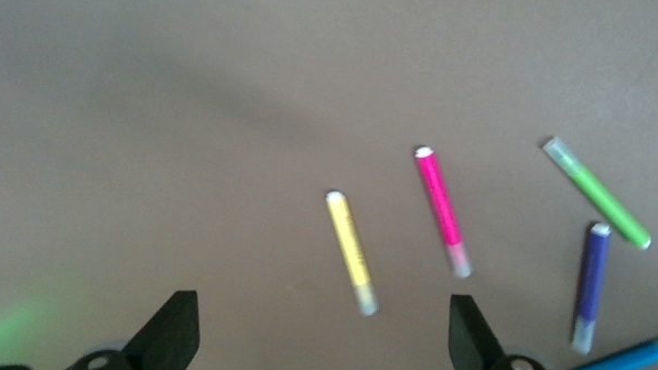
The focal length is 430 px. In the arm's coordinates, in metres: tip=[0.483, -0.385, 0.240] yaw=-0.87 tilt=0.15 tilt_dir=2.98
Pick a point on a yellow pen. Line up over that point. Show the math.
Yellow pen: at (352, 250)
Where the gripper would land: (371, 174)
Offset right in the picture: about -0.020 m
Offset up in the picture: about -0.075 m
Picture right, in the arm's axes = (cos(yaw), sin(yaw)) = (cos(-0.87), sin(-0.87)) = (0.645, -0.764)
Picture up, in the arm's axes = (-sin(yaw), cos(yaw)) = (0.764, 0.645)
Move = offset right * picture right + offset up * picture up = -0.020 * (0.645, -0.764) + (-0.075) * (0.764, 0.645) = (-0.070, -0.033) m
Goal = tip + move = (0.483, -0.385) + (-0.070, -0.033) = (0.413, -0.418) m
Distance to move = sqrt((-0.070)^2 + (-0.033)^2) = 0.077 m
Already lined up (within 0.02 m)? 0.077 >= 0.02, so no
